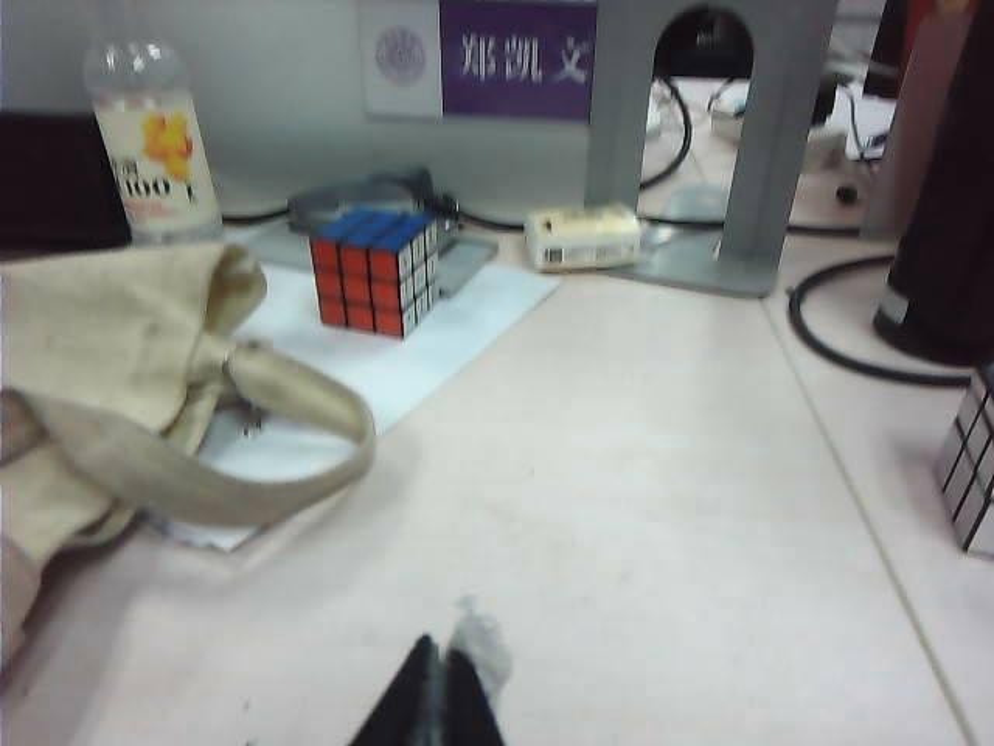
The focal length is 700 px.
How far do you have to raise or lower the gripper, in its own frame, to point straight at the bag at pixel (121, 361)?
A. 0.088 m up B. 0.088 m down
B
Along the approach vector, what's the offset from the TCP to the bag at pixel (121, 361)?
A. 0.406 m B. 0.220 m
B
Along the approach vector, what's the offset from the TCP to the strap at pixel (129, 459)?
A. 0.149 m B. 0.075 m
A
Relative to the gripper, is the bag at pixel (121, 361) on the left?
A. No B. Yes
B
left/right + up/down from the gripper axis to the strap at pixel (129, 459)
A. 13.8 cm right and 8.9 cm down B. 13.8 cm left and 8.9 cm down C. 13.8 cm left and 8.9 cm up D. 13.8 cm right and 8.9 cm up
B
